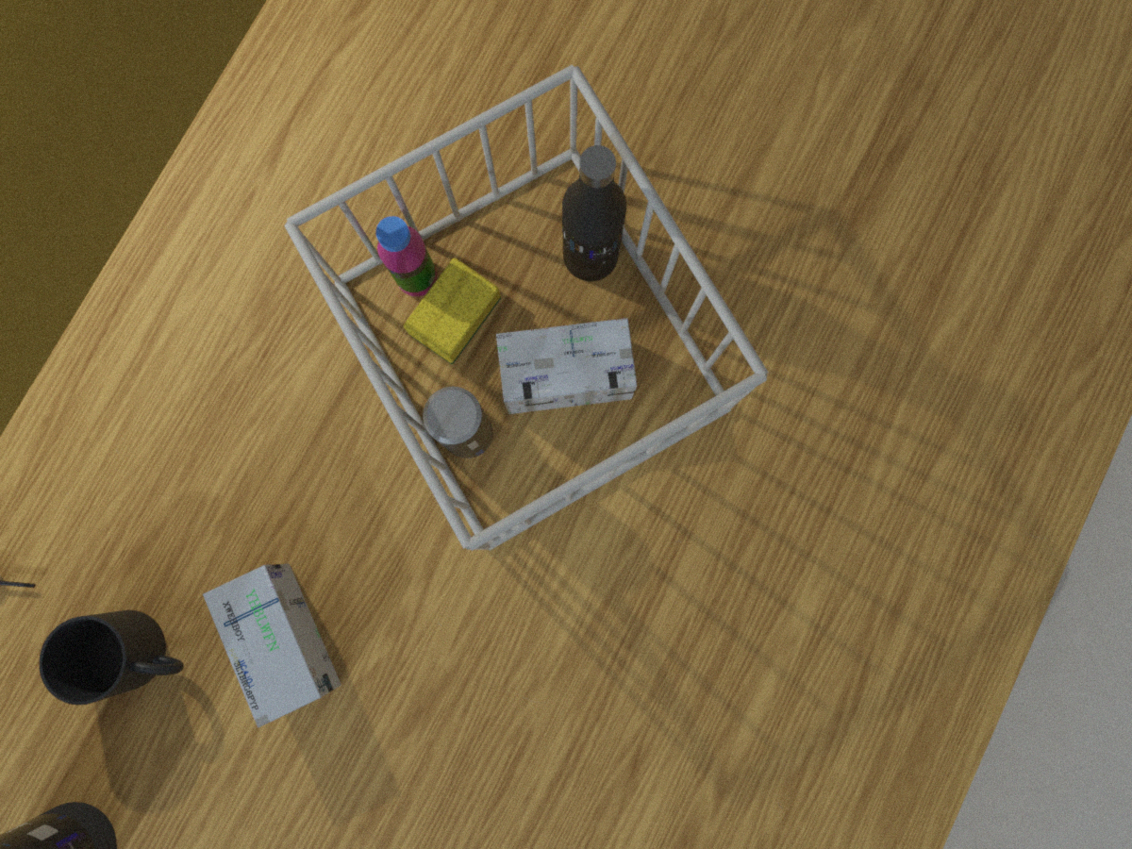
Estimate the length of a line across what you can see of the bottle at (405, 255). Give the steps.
Real size ≈ 4.3 cm
Edges: (385, 265), (425, 246)
Apparent size = √((425 - 385)² + (265 - 246)²) = 44 px
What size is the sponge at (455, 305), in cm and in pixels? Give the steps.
Real size ≈ 9.2 cm
Edges: (426, 346), (479, 274)
Apparent size = √((479 - 426)² + (346 - 274)²) = 89 px
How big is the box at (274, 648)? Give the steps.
Real size ≈ 13.3 cm
Edges: (243, 575), (299, 707)
Apparent size = √((299 - 243)² + (707 - 575)²) = 143 px
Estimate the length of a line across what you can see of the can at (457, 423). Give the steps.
Real size ≈ 5.0 cm
Edges: (439, 441), (479, 402)
Apparent size = √((479 - 439)² + (441 - 402)²) = 56 px
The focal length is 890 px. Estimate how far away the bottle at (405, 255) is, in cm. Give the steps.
Distance from the camera = focal length × real size / apparent size = 890 × 4.3 / 44 = 87.0 cm
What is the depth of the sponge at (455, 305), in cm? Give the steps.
Distance from the camera = focal length × real size / apparent size = 890 × 9.2 / 89 = 92.0 cm
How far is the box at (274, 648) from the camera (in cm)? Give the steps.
Distance from the camera = focal length × real size / apparent size = 890 × 13.3 / 143 = 82.8 cm
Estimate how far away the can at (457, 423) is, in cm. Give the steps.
Distance from the camera = focal length × real size / apparent size = 890 × 5.0 / 56 = 79.5 cm
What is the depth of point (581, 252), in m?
0.87
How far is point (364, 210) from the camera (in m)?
0.97
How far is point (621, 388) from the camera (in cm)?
86.2
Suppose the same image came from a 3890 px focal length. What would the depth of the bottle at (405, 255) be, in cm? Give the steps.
Distance from the camera = focal length × real size / apparent size = 3890 × 4.3 / 44 = 380.2 cm
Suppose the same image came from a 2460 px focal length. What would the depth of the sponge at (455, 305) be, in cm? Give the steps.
Distance from the camera = focal length × real size / apparent size = 2460 × 9.2 / 89 = 254.3 cm
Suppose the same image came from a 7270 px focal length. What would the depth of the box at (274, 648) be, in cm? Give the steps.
Distance from the camera = focal length × real size / apparent size = 7270 × 13.3 / 143 = 676.2 cm
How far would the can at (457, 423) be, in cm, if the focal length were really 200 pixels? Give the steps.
Distance from the camera = focal length × real size / apparent size = 200 × 5.0 / 56 = 17.9 cm
